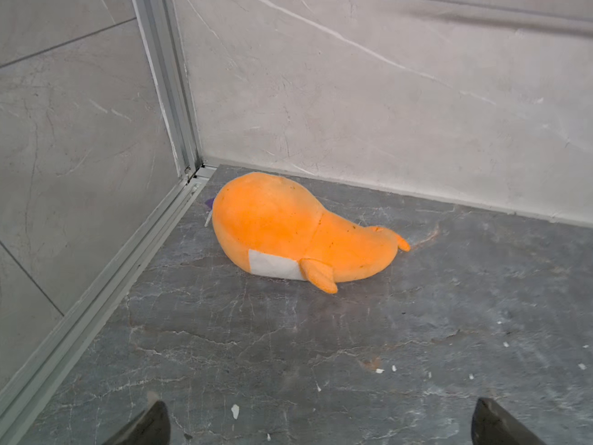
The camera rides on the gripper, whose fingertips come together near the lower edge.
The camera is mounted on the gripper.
**Question:** pointing line of jaws within 20mm of the orange plush whale
**Answer:** no

